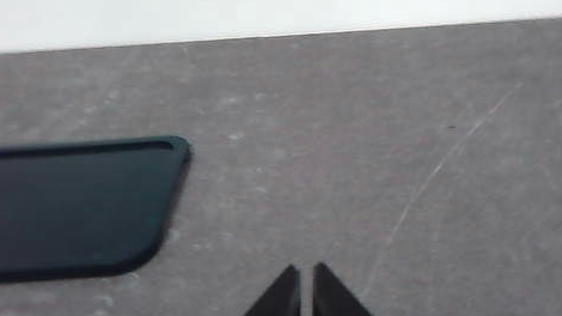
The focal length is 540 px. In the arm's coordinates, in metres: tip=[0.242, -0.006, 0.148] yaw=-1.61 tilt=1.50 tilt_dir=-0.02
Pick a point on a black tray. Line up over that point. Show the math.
Black tray: at (32, 208)
Spot straight below the gripper: below the picture
Offset right in the picture ≈ -0.209 m
Offset up in the picture ≈ 0.234 m
Picture right, in the arm's axes = (cos(yaw), sin(yaw)) = (cos(-1.61), sin(-1.61)) = (-0.039, -0.999)
Picture up, in the arm's axes = (-sin(yaw), cos(yaw)) = (0.999, -0.039)
Move = offset right × picture right + offset up × picture up = -0.209 × (-0.039, -0.999) + 0.234 × (0.999, -0.039) = (0.242, 0.200) m
Target = tip + move = (0.242, -0.006) + (0.242, 0.200) = (0.484, 0.194) m
Distance to move = √(0.242² + 0.200²) = 0.314 m
Already lined up (within 0.02 m)? 0.314 ≥ 0.02, so no
